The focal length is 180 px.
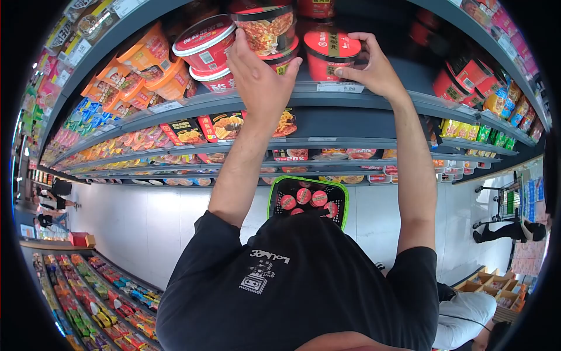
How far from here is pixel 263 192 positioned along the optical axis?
1.540 meters

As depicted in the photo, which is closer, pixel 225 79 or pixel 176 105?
pixel 225 79

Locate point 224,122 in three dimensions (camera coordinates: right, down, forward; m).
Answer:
(-0.216, -0.176, 0.595)

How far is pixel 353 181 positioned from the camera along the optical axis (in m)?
1.430

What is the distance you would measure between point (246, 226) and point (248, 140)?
4.780 ft

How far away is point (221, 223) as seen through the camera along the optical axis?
12.48 inches

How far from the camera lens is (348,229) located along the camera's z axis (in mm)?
1479

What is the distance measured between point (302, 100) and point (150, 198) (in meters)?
2.188

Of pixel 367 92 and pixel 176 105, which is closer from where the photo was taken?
pixel 367 92

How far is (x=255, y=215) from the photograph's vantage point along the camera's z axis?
5.212ft

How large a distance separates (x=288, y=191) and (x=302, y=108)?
935 millimetres

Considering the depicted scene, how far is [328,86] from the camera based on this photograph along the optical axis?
32.8 centimetres

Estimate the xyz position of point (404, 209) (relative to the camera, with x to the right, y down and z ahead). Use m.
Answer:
(0.255, 0.079, 0.314)

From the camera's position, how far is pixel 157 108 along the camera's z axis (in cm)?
36.0

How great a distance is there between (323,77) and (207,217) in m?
0.368

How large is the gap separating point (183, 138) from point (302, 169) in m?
0.776

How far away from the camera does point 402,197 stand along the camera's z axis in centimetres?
32.0

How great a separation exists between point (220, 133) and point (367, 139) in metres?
0.589

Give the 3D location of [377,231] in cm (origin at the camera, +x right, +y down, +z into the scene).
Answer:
(92.8, 59.6, 156.6)

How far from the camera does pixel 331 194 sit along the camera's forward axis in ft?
4.209
